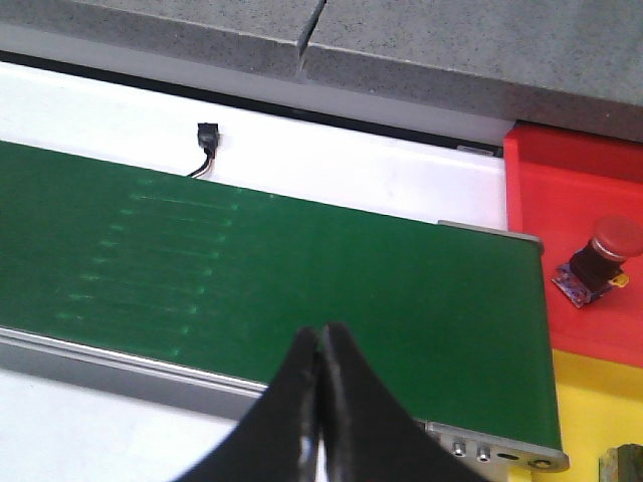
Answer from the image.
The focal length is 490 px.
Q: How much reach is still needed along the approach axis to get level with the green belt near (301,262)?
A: About 212 mm
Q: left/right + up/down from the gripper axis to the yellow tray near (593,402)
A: 194 mm right / 173 mm down
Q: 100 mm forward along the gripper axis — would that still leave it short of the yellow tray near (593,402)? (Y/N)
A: Y
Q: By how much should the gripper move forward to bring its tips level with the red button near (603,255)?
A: About 244 mm
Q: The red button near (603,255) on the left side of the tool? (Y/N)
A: N
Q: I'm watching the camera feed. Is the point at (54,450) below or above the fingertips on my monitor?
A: Below
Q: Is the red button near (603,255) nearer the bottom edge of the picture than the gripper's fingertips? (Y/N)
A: N
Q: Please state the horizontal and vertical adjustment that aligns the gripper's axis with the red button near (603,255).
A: 207 mm right / 77 mm down
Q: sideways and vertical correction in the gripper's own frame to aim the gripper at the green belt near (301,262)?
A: 16 mm left / 70 mm down
